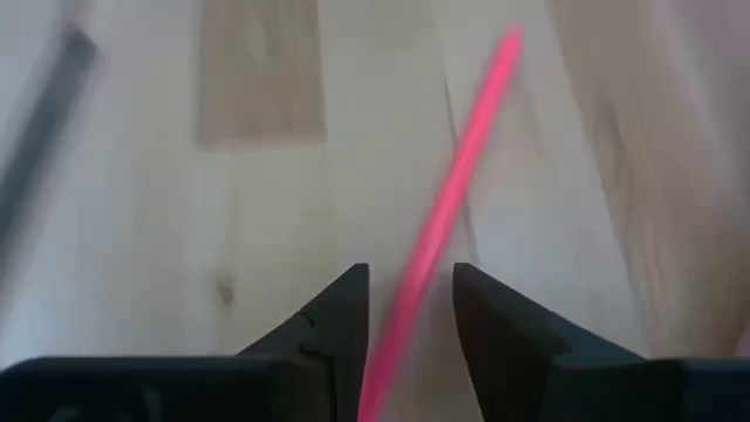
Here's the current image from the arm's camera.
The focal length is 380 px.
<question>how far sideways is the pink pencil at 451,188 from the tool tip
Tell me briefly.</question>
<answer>Around 14 mm to the right.</answer>
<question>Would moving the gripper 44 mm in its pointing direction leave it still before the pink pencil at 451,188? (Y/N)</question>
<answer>N</answer>
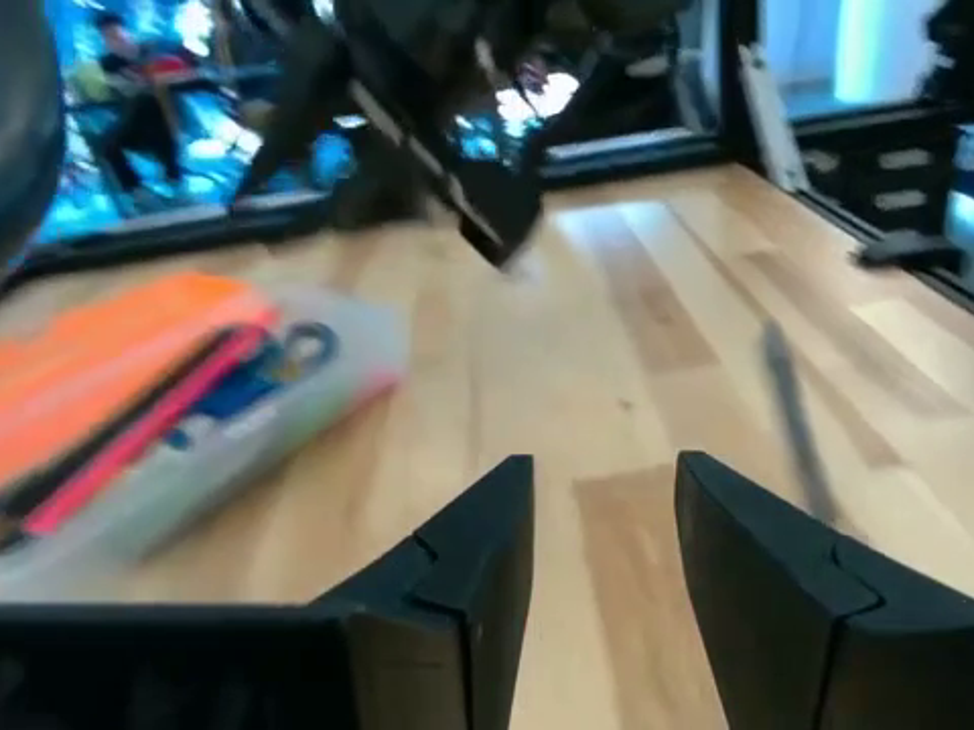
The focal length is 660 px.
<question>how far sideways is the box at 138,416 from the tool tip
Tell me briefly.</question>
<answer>Around 215 mm to the left.</answer>
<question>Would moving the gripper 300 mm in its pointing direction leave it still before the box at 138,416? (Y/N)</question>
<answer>N</answer>
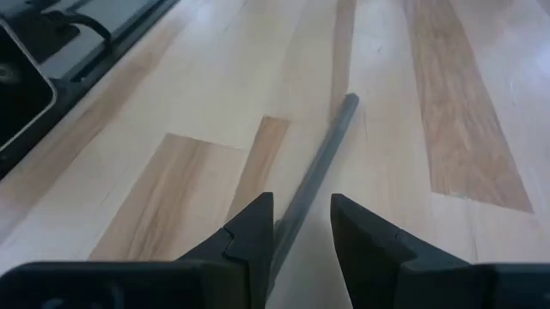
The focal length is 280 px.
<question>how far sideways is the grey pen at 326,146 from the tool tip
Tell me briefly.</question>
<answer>Around 15 mm to the right.</answer>
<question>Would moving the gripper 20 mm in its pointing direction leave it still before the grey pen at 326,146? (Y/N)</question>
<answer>Y</answer>
